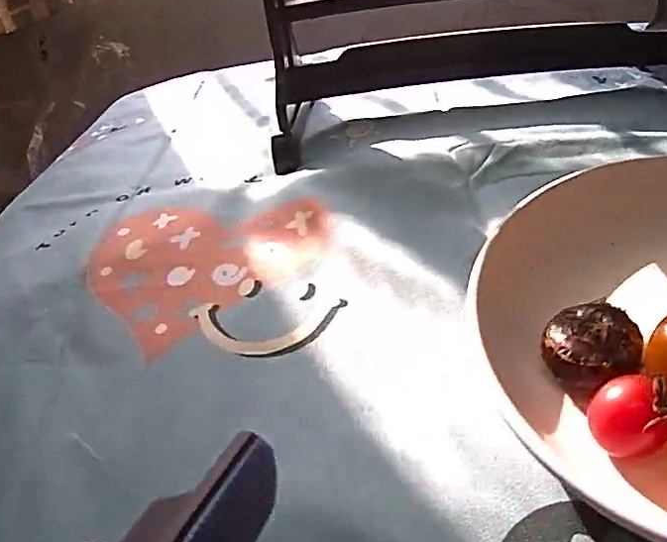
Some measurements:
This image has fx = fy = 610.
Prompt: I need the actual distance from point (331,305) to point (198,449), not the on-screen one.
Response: 4.0 inches.

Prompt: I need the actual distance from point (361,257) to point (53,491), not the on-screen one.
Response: 7.9 inches.

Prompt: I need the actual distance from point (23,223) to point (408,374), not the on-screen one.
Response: 13.6 inches.

